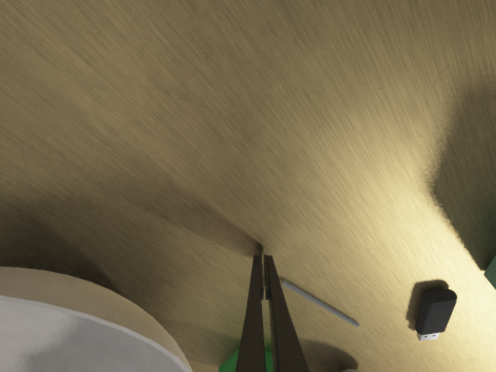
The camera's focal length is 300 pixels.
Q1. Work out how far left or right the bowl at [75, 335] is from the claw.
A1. left 0.114 m

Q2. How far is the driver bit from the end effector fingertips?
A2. about 0.054 m

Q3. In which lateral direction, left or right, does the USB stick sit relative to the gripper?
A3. right

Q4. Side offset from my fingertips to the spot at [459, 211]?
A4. right 0.093 m

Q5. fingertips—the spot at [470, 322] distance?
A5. about 0.165 m

